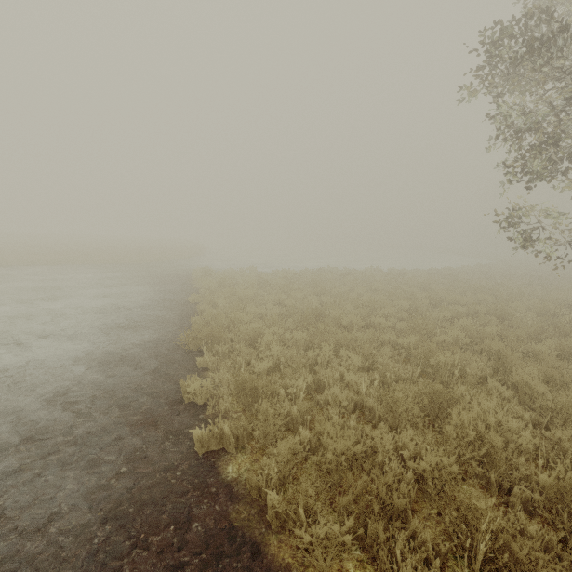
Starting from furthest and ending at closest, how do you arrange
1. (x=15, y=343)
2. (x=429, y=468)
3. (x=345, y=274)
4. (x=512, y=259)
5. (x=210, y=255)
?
1. (x=512, y=259)
2. (x=210, y=255)
3. (x=345, y=274)
4. (x=15, y=343)
5. (x=429, y=468)

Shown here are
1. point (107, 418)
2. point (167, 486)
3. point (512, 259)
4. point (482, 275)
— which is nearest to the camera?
point (167, 486)

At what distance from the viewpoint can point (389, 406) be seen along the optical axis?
4529mm

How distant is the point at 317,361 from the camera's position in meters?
6.06

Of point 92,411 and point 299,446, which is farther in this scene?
point 92,411

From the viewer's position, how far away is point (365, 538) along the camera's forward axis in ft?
9.12

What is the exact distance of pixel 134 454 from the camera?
386cm

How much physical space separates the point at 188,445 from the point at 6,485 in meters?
1.94

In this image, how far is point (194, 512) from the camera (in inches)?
122

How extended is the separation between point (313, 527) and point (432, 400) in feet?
9.79

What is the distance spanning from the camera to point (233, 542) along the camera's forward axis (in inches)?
111

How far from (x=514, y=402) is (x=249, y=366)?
459cm

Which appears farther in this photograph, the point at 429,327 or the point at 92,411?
the point at 429,327

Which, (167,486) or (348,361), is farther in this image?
(348,361)

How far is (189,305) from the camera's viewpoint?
36.4 feet

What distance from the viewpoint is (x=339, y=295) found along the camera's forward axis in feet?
38.1

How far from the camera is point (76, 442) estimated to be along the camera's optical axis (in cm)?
404

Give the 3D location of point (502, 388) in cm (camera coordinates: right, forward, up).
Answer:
(364, 501, -172)

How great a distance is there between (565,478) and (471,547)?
1210mm

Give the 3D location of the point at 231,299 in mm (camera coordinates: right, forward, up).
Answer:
(-1944, 10556, -462)

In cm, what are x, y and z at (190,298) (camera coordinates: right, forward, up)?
(-365, 1136, -46)
